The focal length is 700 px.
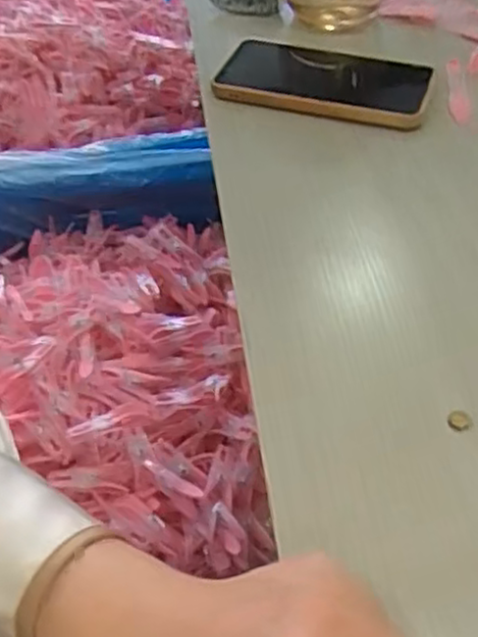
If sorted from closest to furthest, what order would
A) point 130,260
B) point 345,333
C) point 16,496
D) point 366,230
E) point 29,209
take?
point 16,496 → point 366,230 → point 345,333 → point 130,260 → point 29,209

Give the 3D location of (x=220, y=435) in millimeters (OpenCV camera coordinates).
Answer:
(-18, 128, 783)

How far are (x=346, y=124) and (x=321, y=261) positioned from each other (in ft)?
0.396

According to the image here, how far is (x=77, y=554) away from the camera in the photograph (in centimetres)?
27.9

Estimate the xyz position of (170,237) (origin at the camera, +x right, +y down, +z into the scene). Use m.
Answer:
(-0.088, -0.109, 0.958)

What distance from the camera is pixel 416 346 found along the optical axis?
59.3 centimetres

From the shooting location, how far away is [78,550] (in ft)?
0.923

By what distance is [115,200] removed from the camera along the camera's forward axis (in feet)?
3.404

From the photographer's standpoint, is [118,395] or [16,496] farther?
[118,395]

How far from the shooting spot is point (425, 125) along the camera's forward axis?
1.528 ft

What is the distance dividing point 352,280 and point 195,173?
503 millimetres

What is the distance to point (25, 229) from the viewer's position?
3.486 feet

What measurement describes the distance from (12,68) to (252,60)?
2.660ft

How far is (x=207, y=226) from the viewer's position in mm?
1015

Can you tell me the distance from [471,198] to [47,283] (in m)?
0.584

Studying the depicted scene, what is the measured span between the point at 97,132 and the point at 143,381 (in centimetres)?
49.0

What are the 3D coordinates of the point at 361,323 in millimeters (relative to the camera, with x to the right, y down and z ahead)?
(107, 4, 600)

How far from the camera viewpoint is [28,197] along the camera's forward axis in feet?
3.401

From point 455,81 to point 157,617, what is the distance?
41.9 cm

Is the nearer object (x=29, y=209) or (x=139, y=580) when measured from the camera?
(x=139, y=580)

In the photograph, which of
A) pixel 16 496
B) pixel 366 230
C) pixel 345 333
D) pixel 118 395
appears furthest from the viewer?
pixel 118 395

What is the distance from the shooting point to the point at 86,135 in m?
1.115

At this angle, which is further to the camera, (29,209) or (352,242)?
(29,209)
